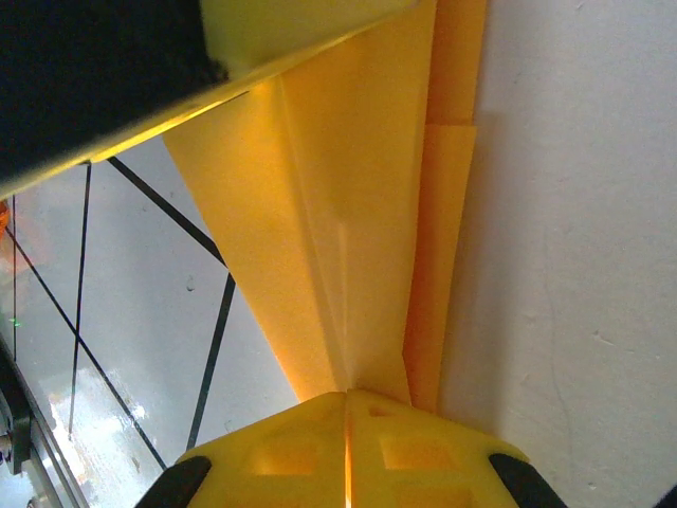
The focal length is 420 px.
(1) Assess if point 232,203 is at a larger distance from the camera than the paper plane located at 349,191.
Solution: yes
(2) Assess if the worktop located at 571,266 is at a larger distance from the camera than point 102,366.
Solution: no
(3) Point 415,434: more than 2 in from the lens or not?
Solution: yes
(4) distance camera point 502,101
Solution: It's roughly 0.066 m from the lens.
